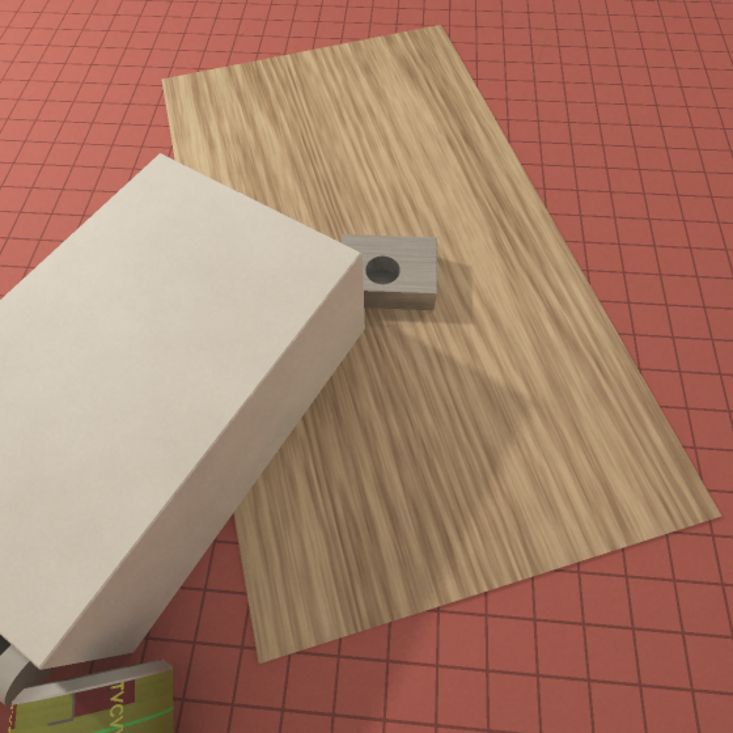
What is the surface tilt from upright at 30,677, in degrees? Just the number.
0
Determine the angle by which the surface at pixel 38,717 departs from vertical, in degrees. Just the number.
77
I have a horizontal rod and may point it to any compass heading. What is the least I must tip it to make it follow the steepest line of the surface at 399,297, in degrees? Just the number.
88
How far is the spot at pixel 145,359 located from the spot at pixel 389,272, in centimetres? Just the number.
18
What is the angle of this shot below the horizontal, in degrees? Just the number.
65
